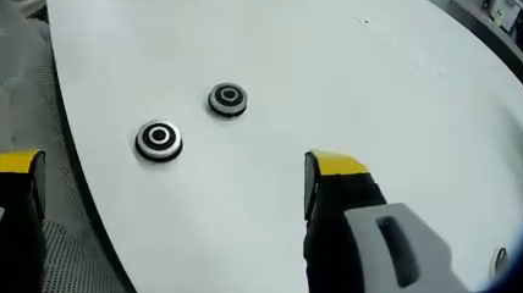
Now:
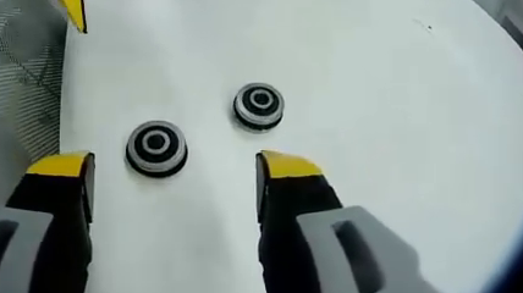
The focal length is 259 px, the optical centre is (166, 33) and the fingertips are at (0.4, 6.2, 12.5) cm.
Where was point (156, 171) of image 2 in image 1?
[161, 157]
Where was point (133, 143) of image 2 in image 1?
[141, 137]
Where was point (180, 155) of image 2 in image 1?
[177, 143]
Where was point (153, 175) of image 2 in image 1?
[158, 160]
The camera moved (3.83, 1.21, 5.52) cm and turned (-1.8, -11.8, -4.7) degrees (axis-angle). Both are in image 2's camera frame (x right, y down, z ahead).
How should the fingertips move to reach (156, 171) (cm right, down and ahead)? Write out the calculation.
Same point in image 1: (161, 157)
Lens distortion: large, but it mostly cancels out here
Without the rotation = (161, 157) rotated by (1.8, 11.8, 4.7) degrees = (205, 150)
Shift in x = 205 - 156 = 49 px
Pixels from centre = 205 - 166 = 39 px
Depth = (focal length * move right - pixels from centre * move ahead) / shift = (259 * 3.83 - 39 * 5.52) / 49 = (991.97 - 215.28) / 49 = 776.69 / 49 = 15.9 cm
Right of the camera ~ -0.7 cm
Down from the camera ~ 9.4 cm
Offset = (right, down, depth) - fingertips = (-0.7, 9.4, 15.9) - (0.4, 6.2, 12.5) = (-1.1, 3.2, 3.4) cm
Between the fingers? no
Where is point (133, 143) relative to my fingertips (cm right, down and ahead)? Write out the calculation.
Same point in image 1: (141, 137)
Lens distortion: small
Without the rotation = (141, 137) rotated by (1.8, 11.8, 4.7) degrees = (186, 127)
Shift in x = 186 - 133 = 53 px
Pixels from centre = 186 - 166 = 20 px
Depth = (focal length * move right - pixels from centre * move ahead) / shift = (259 * 3.83 - 20 * 5.52) / 53 = (991.97 - 110.4) / 53 = 881.57 / 53 = 16.6 cm
Right of the camera ~ -2.2 cm
Down from the camera ~ 7.6 cm
Offset = (right, down, depth) - fingertips = (-2.2, 7.6, 16.6) - (0.4, 6.2, 12.5) = (-2.6, 1.4, 4.1) cm
Between the fingers? no
